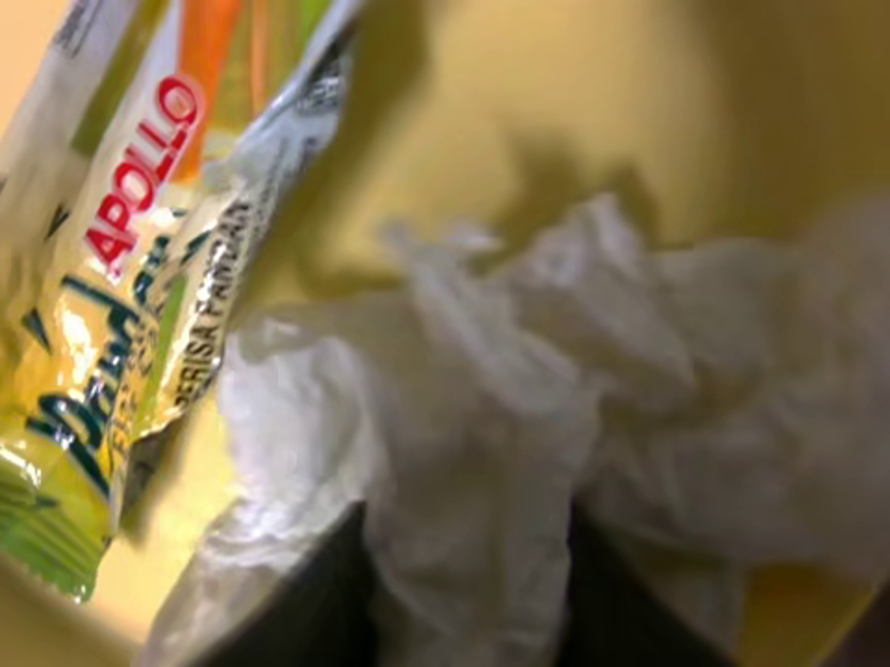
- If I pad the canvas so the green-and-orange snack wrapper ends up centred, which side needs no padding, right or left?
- right
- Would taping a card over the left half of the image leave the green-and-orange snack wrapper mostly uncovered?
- no
